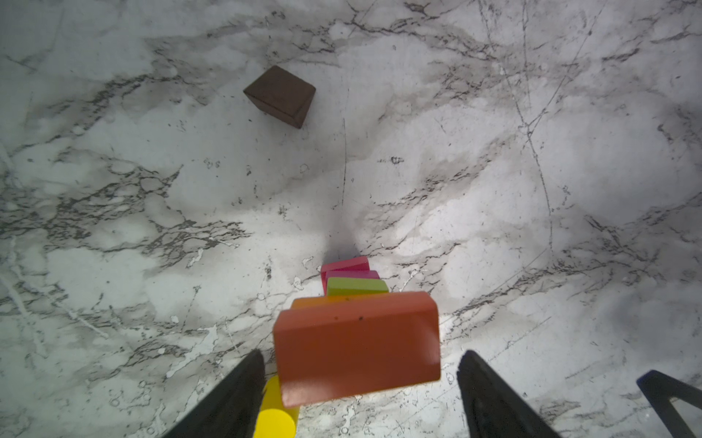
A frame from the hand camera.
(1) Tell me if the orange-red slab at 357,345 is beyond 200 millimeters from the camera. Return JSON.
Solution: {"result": false}
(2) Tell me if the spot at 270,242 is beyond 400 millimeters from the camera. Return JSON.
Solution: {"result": false}
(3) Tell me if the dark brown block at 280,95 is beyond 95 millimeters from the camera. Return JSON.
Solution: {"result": true}
